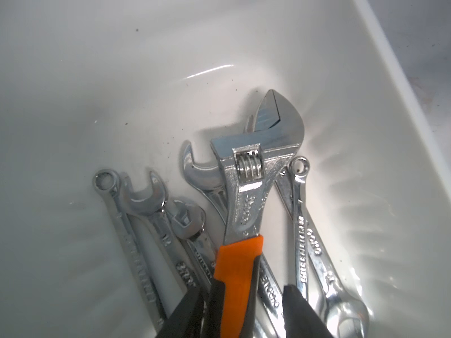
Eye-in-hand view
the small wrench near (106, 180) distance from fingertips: 98 mm
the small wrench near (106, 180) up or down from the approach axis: up
